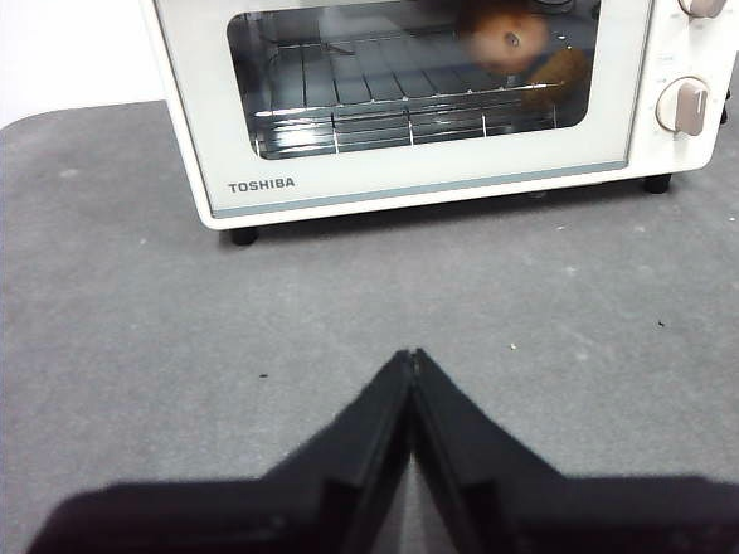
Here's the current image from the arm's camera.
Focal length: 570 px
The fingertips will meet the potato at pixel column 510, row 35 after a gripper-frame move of 0.059m to the right, 0.072m up and 0.263m forward.
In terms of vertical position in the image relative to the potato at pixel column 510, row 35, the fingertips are further down.
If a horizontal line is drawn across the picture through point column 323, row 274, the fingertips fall below it.
